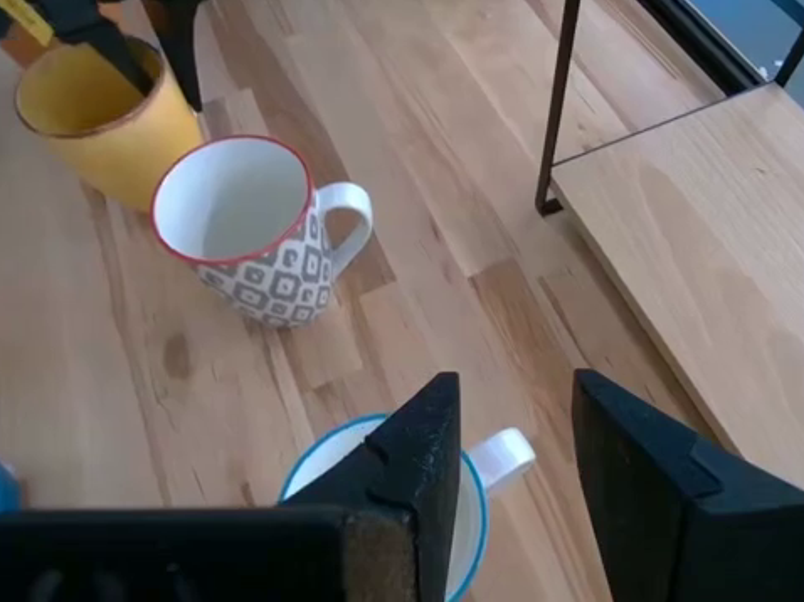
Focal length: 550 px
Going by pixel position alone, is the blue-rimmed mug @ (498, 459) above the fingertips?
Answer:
No.
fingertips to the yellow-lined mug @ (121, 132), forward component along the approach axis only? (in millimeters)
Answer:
About 235 millimeters.
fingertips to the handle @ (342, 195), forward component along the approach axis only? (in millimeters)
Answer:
About 202 millimeters.
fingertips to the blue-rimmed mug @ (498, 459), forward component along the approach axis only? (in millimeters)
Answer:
About 101 millimeters.
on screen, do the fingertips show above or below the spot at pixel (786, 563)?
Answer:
Above.
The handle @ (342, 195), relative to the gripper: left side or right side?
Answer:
Left.
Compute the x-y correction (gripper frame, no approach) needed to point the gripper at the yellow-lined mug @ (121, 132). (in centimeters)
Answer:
21.3 centimeters to the left, then 3.7 centimeters up.
